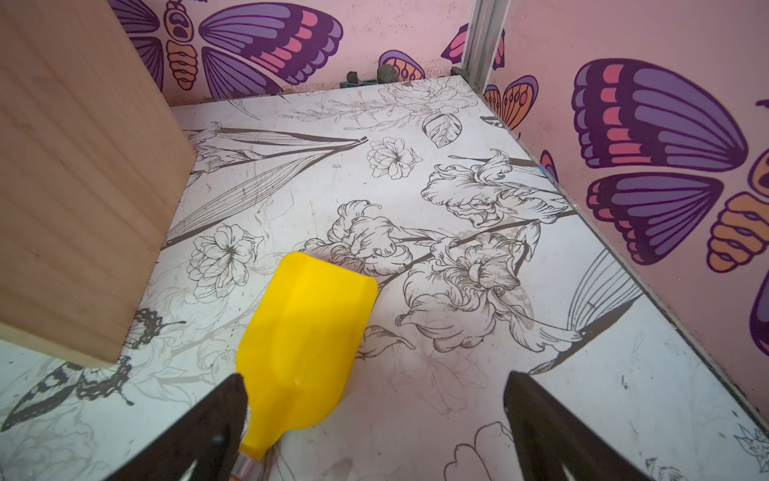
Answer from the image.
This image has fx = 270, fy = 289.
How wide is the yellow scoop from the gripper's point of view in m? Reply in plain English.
My estimate is 0.066 m.
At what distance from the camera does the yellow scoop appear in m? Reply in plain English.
Depth: 0.162 m.
